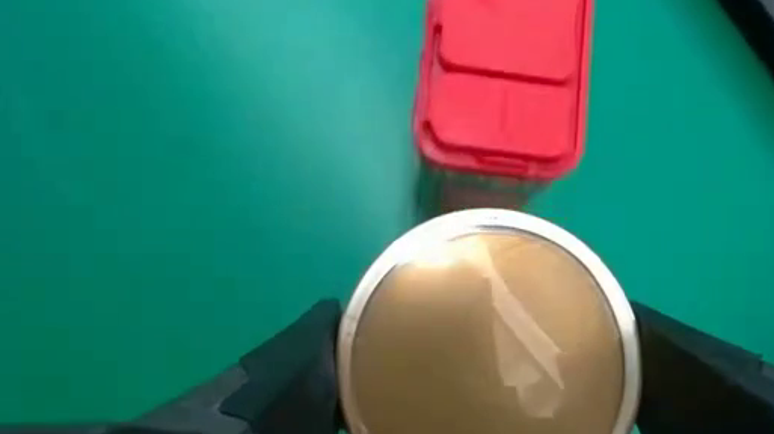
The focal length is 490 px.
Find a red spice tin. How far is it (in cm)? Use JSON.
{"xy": [500, 101], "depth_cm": 13.0}
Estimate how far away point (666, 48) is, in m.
0.230
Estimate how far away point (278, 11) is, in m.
0.224
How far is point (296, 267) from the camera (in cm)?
20.5
